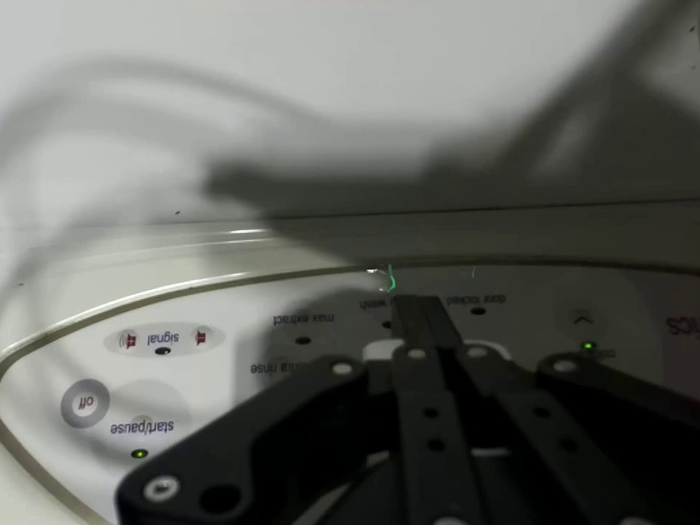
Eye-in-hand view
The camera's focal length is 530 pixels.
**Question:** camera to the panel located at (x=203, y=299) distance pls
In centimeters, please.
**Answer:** 22.3 cm.

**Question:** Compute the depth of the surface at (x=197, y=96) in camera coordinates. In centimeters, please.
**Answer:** 20.0 cm.

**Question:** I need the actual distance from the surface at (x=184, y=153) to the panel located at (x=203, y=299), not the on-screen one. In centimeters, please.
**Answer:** 6.1 cm.

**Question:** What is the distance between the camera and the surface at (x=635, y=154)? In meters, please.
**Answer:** 0.234 m.

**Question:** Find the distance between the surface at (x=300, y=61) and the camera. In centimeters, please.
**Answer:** 19.5 cm.

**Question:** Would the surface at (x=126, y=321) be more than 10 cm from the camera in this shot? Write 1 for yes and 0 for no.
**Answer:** 1

